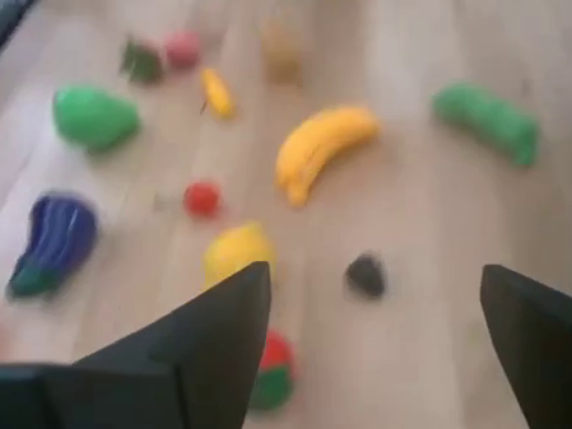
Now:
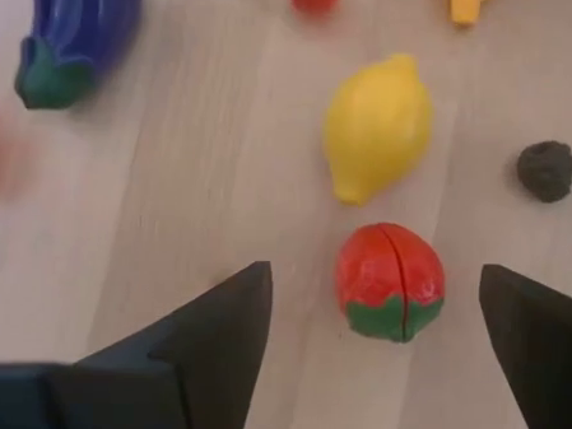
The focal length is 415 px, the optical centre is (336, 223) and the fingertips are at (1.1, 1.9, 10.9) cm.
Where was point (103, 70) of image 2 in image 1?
[67, 271]
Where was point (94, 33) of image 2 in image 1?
[63, 246]
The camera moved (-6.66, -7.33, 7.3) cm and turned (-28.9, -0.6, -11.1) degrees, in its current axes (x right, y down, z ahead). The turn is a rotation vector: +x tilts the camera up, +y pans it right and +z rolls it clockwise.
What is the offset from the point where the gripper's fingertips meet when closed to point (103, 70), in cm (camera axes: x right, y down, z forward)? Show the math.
Same point in image 1: (67, 271)
Lens distortion: small
With the camera's turn undone = (67, 271) rotated by (28.9, 0.6, 11.1) degrees = (62, -6)
Parallax in y = -6 − 70 = -76 px
Pixels from centre = -6 − 223 = -229 px
Depth = (focal length × move down − pixels from centre × move ahead) ÷ parallax = (415 × (-7.33) − (-229) × 7.3) ÷ (-76) = (-3041.95 − (-1671.7)) ÷ (-76) = -1370.25 ÷ (-76) = 18.0 cm
Right of the camera = (x − centre x) × depth ÷ focal length = (103 − 336) × 18.0 ÷ 415 = -10.1 cm
Down from the camera = (y − centre y) × depth ÷ focal length = (70 − 223) × 18.0 ÷ 415 = -6.6 cm
Offset = (right, down, depth) − fingertips = (-10.1, -6.6, 18.0) − (1.1, 1.9, 10.9) = (-11.2, -8.5, 7.1) cm
If I closed now, would that point be between the fingertips? no
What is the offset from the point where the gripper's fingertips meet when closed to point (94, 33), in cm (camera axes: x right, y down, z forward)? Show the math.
Same point in image 1: (63, 246)
Lens distortion: small
With the camera's turn undone = (63, 246) rotated by (28.9, 0.6, 11.1) degrees = (53, -39)
Parallax in y = -39 − 33 = -72 px
Pixels from centre = -39 − 223 = -262 px
Depth = (focal length × move down − pixels from centre × move ahead) ÷ parallax = (415 × (-7.33) − (-262) × 7.3) ÷ (-72) = (-3041.95 − (-1912.6)) ÷ (-72) = -1129.35 ÷ (-72) = 15.7 cm
Right of the camera = (x − centre x) × depth ÷ focal length = (94 − 336) × 15.7 ÷ 415 = -9.2 cm
Down from the camera = (y − centre y) × depth ÷ focal length = (33 − 223) × 15.7 ÷ 415 = -7.2 cm
Offset = (right, down, depth) − fingertips = (-9.2, -7.2, 15.7) − (1.1, 1.9, 10.9) = (-10.3, -9.1, 4.8) cm
If I closed now, would that point be between the fingertips? no
